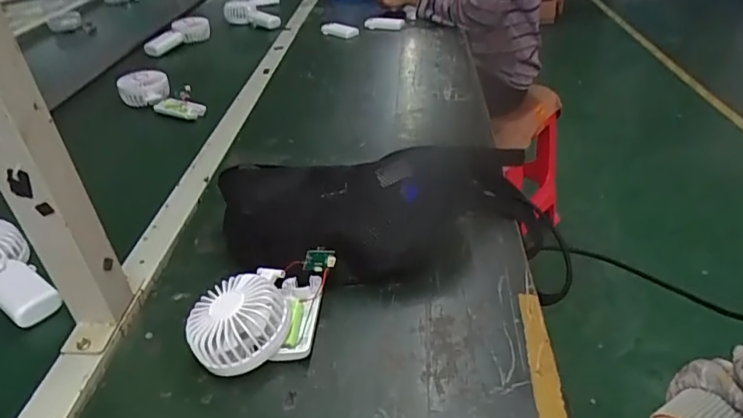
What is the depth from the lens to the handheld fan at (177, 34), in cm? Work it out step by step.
Opposite edges: (143, 47), (209, 24)
Actual size across the line of sight ~ 17.0 cm
Apparent size = sqrt((209 - 143)**2 + (47 - 24)**2) = 70 px
Focal length ~ 510 px
Depth = focal length * actual size / apparent size = 510 * 17.0 / 70 = 123.9 cm
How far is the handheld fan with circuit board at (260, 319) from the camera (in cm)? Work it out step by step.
Opposite edges: (188, 315), (334, 266)
Actual size across the line of sight ~ 14.1 cm
Apparent size = sqrt((334 - 188)**2 + (315 - 266)**2) = 154 px
Depth = focal length * actual size / apparent size = 510 * 14.1 / 154 = 46.7 cm
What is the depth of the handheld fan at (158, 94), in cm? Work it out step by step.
Opposite edges: (116, 86), (206, 107)
Actual size across the line of sight ~ 17.1 cm
Apparent size = sqrt((206 - 116)**2 + (107 - 86)**2) = 92 px
Depth = focal length * actual size / apparent size = 510 * 17.1 / 92 = 94.8 cm
